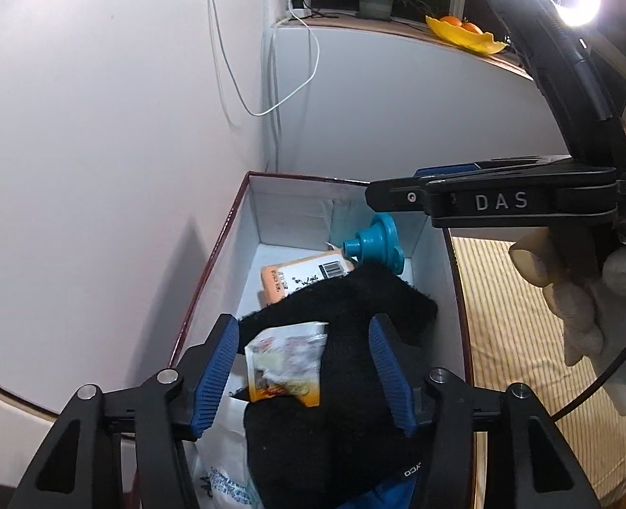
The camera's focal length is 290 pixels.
the spot at pixel 314,114 observed depth ... 58.9 centimetres
camera distance difference the box at 234,233 vs the black glove at 347,337 ... 4.6 centimetres
the narrow spout at 354,247 observed depth ... 26.7 centimetres
3D distance between the striped mat at 512,323 and the box at 234,233 ... 32.2 centimetres
range to the snack packet at 286,370 ... 17.5 centimetres
front-most of the white plastic bag at 227,488, the striped mat at 512,323 ... the white plastic bag
the spot at pixel 324,387 depth (from camera) ... 17.8 centimetres
